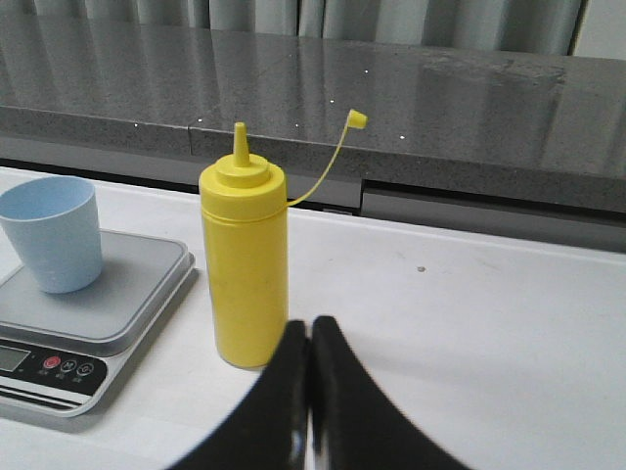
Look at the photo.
How far does the point at column 217, row 324 lie from the point of view of this shot in centimetres? 39.3
Distance between the point at column 472, row 149 and the point at column 280, row 176 please
(in centimetres) 31.3
distance from camera to the point at column 430, row 394 in centimetres? 38.5
